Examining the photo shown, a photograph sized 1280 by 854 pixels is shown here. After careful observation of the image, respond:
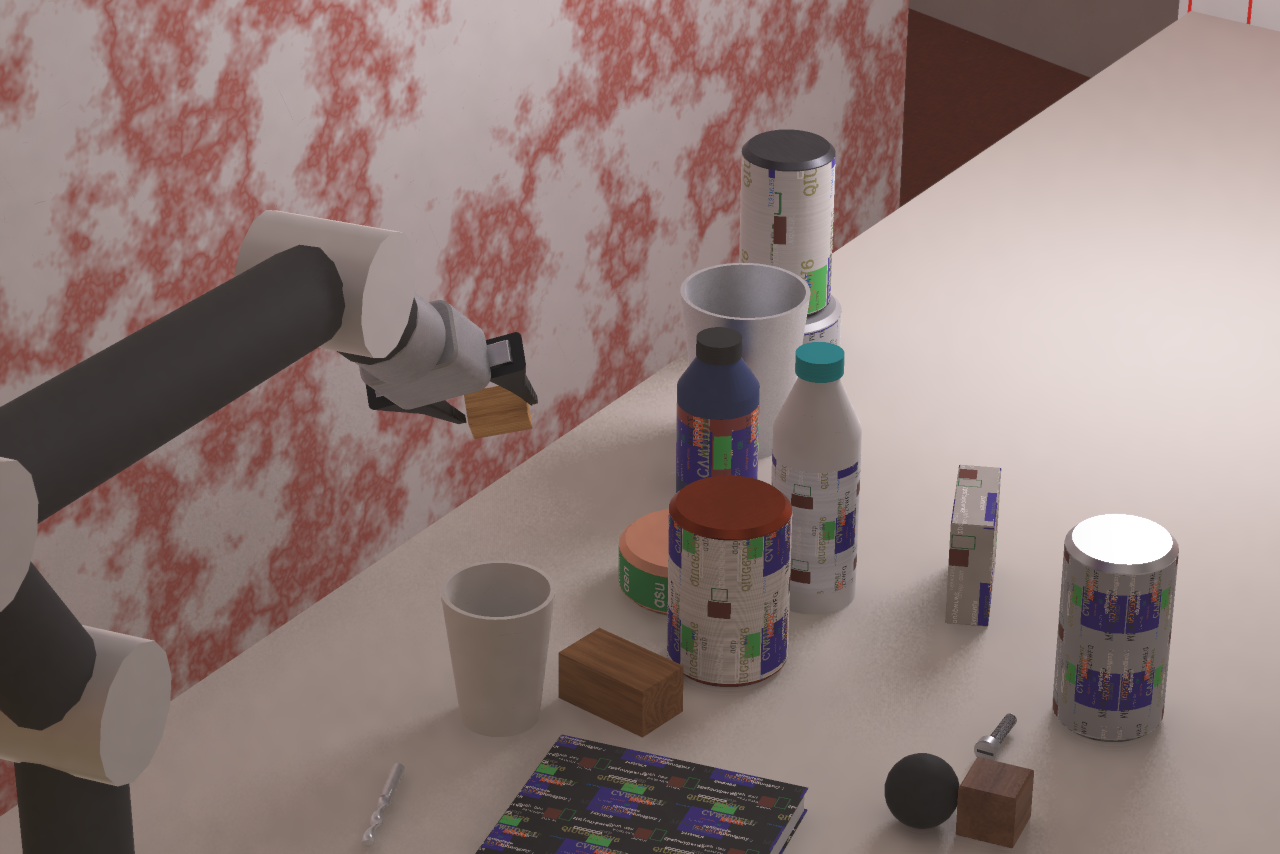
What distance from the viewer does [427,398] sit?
207.5 centimetres

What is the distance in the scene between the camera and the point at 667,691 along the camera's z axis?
79.70 inches

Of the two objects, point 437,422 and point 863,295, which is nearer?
point 863,295

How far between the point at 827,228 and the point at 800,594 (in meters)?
0.365

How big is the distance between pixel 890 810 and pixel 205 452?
30.34 inches

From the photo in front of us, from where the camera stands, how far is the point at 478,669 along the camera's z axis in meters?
1.992

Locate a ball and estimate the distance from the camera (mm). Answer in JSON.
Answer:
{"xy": [922, 790], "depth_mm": 1913}

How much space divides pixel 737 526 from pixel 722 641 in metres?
0.076

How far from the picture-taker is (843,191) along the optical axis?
10.645ft

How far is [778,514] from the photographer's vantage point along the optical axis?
203.2 cm

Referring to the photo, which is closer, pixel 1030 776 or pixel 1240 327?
pixel 1030 776

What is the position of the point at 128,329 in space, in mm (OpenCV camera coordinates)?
(-359, -69, 2401)

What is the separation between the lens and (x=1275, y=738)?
2.022 metres

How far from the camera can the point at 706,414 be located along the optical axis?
222.5cm

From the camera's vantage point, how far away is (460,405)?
2.787 metres

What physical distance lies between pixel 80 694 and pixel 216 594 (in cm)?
93.2

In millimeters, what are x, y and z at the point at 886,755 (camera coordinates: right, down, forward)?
(145, 193, 2004)

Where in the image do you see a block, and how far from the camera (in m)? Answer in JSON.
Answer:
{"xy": [620, 682], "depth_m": 2.014}

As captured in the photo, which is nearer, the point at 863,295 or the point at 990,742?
the point at 990,742
